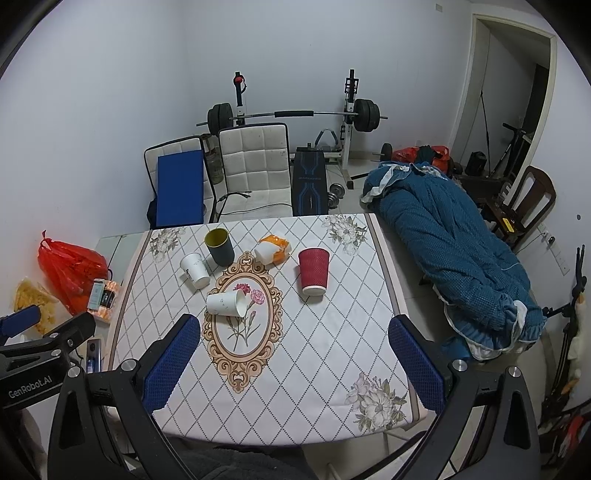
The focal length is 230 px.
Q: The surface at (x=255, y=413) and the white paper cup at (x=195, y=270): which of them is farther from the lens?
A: white paper cup at (x=195, y=270)
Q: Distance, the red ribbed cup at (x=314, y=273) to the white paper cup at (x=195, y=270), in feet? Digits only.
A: 1.1
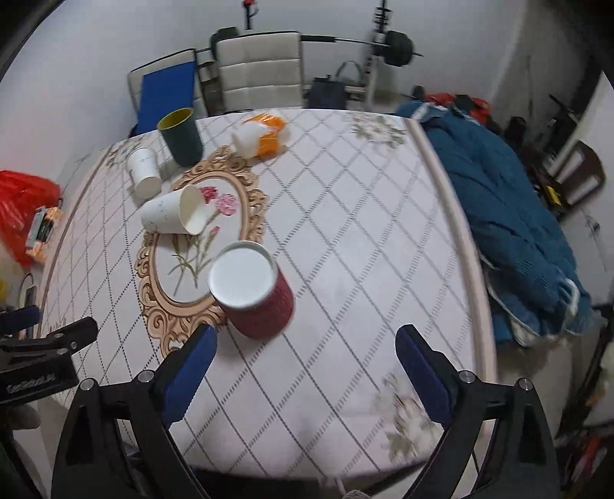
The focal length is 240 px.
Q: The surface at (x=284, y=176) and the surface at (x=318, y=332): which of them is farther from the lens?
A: surface at (x=284, y=176)
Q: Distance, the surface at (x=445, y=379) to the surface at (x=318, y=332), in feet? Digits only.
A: 0.7
